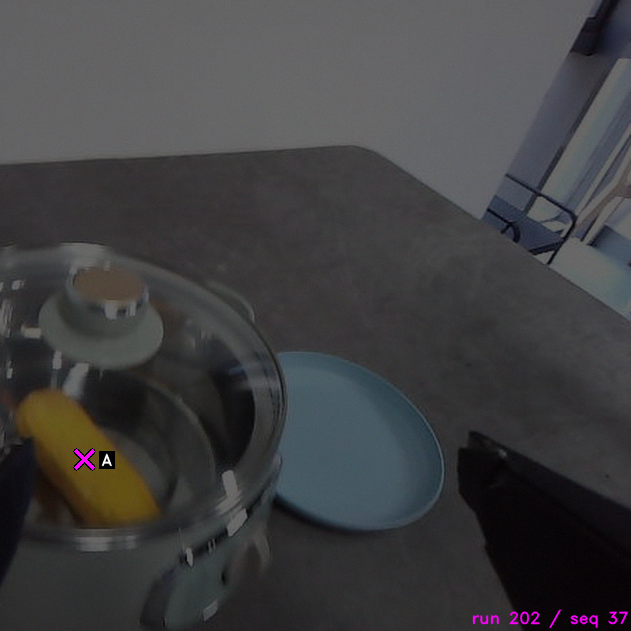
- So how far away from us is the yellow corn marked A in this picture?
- 383 millimeters.
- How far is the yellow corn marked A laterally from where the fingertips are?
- 101 millimeters left.
